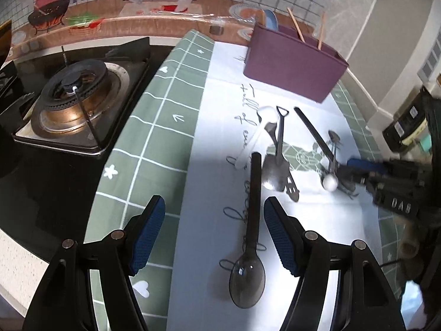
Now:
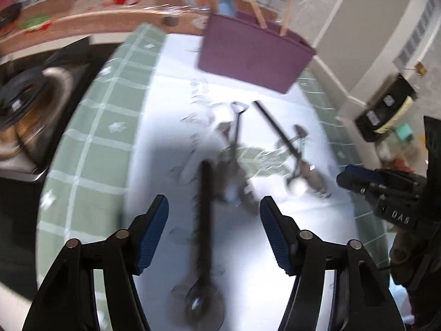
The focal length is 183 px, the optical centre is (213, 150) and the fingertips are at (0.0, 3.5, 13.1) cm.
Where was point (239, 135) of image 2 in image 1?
[283, 135]
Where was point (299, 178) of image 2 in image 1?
[332, 176]
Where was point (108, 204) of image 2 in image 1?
[169, 183]
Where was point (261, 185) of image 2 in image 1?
[300, 178]
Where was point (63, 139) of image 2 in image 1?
[127, 124]
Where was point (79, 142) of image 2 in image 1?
[142, 128]
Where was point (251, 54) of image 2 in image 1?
[292, 65]
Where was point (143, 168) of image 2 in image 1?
[201, 154]
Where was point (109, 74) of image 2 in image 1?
[167, 73]
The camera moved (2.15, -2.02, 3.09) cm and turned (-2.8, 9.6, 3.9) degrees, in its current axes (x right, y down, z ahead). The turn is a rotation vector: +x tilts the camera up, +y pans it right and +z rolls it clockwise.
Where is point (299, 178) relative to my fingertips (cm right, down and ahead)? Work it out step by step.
In image 1: (332, 176)
Lens distortion: noticeable, but triangulation still works here
Corrected for the turn = (332, 176) rotated by (2.8, -9.6, -3.9) degrees = (293, 159)
Shift in y = 159 - 178 = -19 px
Pixels from centre = 159 - 150 = 9 px
Depth = (focal length × move down - pixels from centre × move ahead) / shift = (183 × (-2.02) - 9 × 3.09) / (-19) = (-369.66 - 27.81) / (-19) = -397.47 / (-19) = 20.9 cm
Right of the camera ≈ 10.8 cm
Down from the camera ≈ 3.6 cm
From the fingertips = (right, down, depth) - fingertips = (10.8, 3.6, 20.9) - (0.0, 3.5, 13.1) = (10.8, 0.1, 7.8) cm
Between the fingers? no
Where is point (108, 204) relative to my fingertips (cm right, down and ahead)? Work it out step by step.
In image 1: (169, 183)
Lens distortion: too large to triangulate
Estimated depth ≈ 13.5 cm
Right of the camera ≈ -9.1 cm
Down from the camera ≈ 4.8 cm
From the fingertips = (right, down, depth) - fingertips = (-9.1, 4.8, 13.5) - (0.0, 3.5, 13.1) = (-9.1, 1.3, 0.4) cm
Between the fingers? no
